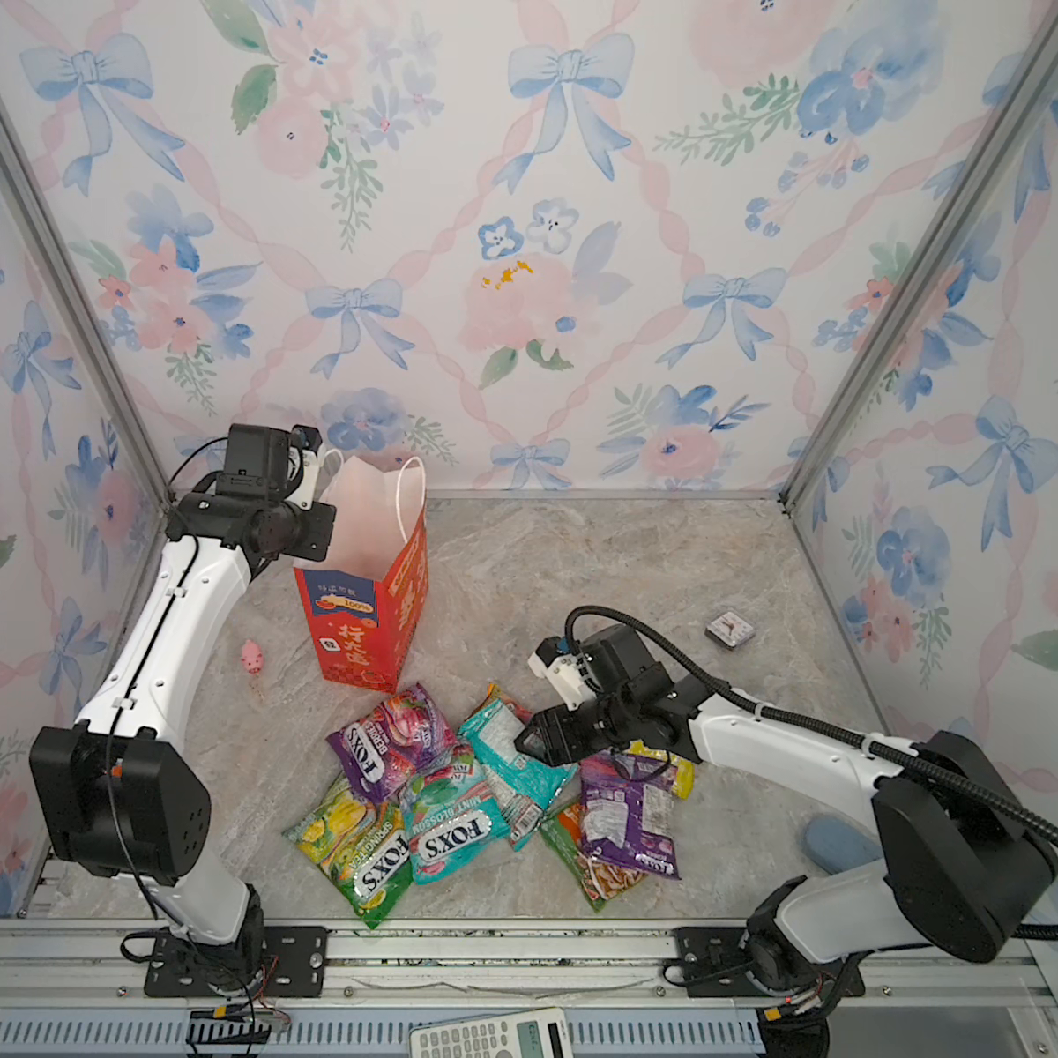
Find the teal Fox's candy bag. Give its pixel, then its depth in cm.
(451, 820), 81.0 cm
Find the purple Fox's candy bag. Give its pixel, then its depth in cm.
(403, 738), 87.3 cm
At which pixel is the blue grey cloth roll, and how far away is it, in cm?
(829, 838), 81.8 cm
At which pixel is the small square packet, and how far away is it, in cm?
(728, 628), 102.4 cm
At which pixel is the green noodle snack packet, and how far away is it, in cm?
(599, 880), 80.2 cm
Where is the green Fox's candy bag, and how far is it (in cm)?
(361, 840), 81.0 cm
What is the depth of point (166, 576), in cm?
53.0
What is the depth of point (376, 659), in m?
0.907
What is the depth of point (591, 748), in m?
0.778
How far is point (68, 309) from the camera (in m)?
0.938
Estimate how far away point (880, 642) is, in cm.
103.7
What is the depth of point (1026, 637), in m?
0.776
